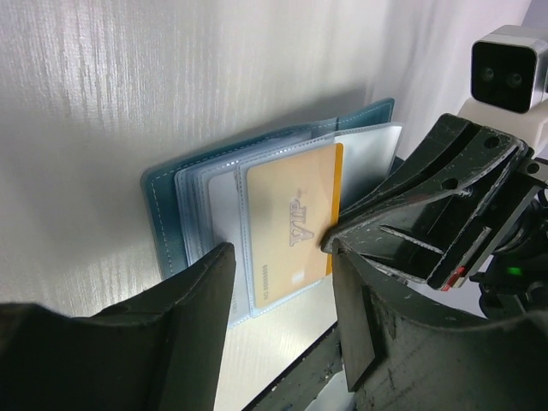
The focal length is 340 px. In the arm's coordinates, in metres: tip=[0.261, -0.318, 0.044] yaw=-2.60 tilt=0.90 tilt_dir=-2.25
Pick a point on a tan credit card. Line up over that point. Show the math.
Tan credit card: pixel (294, 192)
Where the gripper would land: (253, 233)
Gap right in the image: about 0.024 m
Gap up in the image: about 0.013 m
Image right, in the arm's axes = (cos(yaw), sin(yaw)) = (cos(-2.60), sin(-2.60)) = (-0.857, -0.516)
Image up, in the arm's axes = (-sin(yaw), cos(yaw)) = (0.516, -0.857)
Move = gap right * image right + gap up * image up = 0.024 * (-0.857, -0.516) + 0.013 * (0.516, -0.857) = (-0.014, -0.024) m
Goal = tip + move = (0.261, -0.318) + (-0.014, -0.024) = (0.247, -0.342) m
Length of the move = sqrt((-0.014)^2 + (-0.024)^2) = 0.028 m
Lined up already (within 0.02 m)? 0.028 >= 0.02, so no
